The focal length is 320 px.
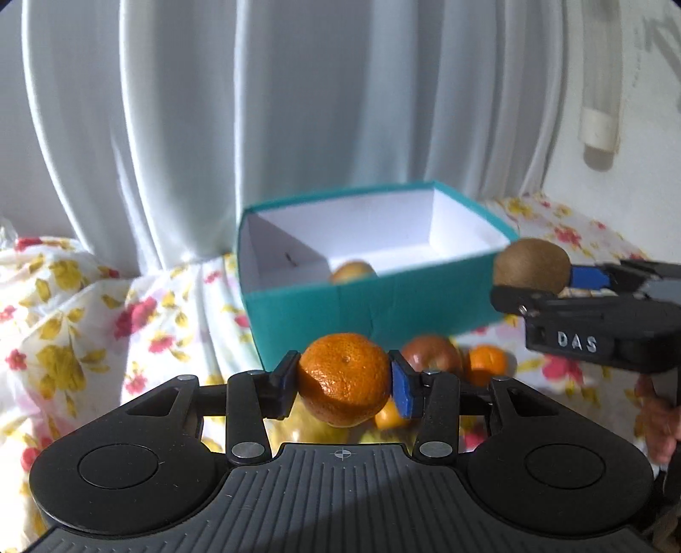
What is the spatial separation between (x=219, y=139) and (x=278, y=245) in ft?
0.59

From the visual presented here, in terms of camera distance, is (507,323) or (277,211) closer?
(507,323)

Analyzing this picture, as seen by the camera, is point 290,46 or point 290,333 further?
point 290,46

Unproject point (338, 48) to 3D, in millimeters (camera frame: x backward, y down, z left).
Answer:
(-386, -350, 4)

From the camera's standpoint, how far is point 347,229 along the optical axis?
0.46 metres

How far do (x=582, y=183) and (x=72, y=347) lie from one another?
100.3cm

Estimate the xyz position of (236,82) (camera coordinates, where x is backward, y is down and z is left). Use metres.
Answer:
(-0.348, -0.264, 0.139)

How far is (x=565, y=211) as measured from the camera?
0.62 metres

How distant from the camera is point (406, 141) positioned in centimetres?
50.8

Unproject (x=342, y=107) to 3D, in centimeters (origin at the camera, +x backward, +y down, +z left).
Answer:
(-44.9, -27.2, -0.3)

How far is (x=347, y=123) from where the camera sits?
18.49 inches

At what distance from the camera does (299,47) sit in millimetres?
360

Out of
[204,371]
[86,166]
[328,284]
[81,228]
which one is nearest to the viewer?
[328,284]

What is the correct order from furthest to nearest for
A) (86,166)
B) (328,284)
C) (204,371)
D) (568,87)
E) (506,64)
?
1. (568,87)
2. (506,64)
3. (86,166)
4. (204,371)
5. (328,284)

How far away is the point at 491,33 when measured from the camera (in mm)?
402

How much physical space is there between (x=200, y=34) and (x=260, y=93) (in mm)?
131

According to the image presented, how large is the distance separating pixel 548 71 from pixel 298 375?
0.80m

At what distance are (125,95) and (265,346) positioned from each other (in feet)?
1.23

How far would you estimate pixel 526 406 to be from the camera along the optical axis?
76mm

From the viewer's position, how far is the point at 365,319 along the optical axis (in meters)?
0.28

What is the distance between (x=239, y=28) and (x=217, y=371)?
42.4 cm

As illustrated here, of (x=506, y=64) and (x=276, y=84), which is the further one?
(x=506, y=64)

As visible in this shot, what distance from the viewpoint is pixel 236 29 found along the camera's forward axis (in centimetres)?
30.2
